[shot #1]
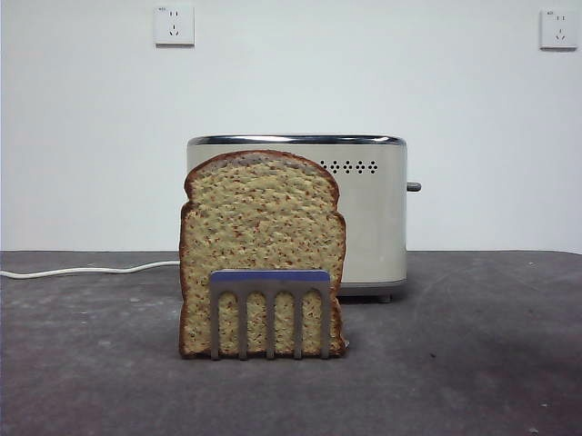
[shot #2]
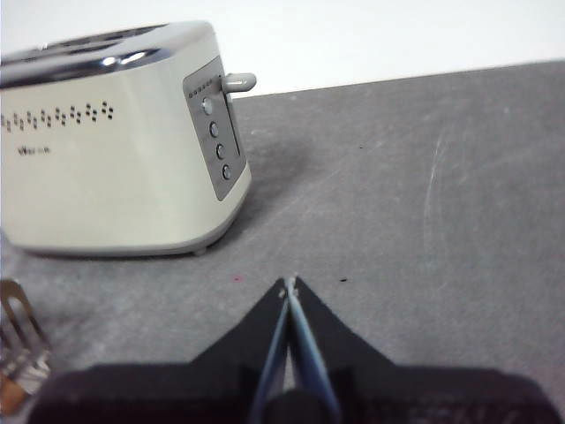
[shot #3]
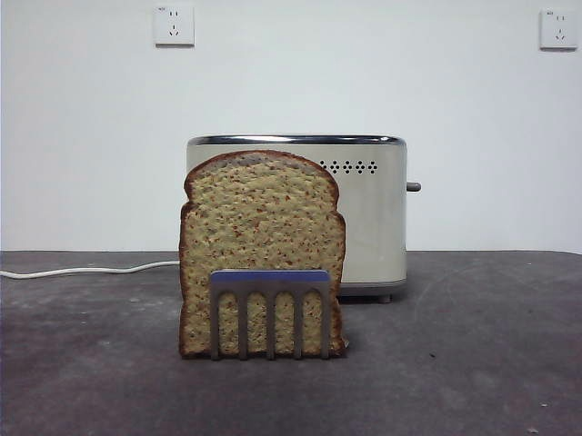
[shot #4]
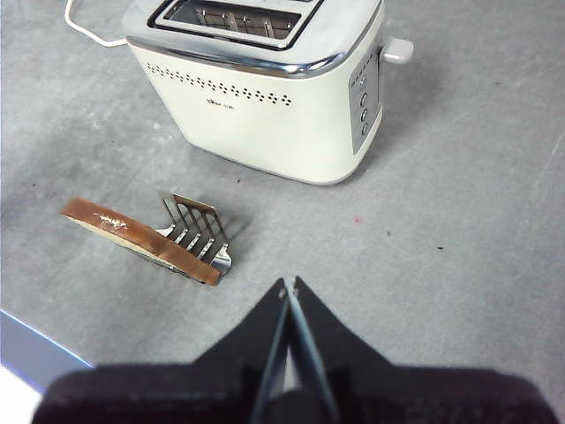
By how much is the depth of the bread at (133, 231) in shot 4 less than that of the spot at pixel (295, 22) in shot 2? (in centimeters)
40.0 cm
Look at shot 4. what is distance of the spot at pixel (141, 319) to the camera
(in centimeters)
42.7 cm
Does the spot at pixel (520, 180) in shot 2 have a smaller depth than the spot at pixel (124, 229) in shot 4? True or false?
false
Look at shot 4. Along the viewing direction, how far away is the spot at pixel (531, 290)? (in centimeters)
37.3 cm
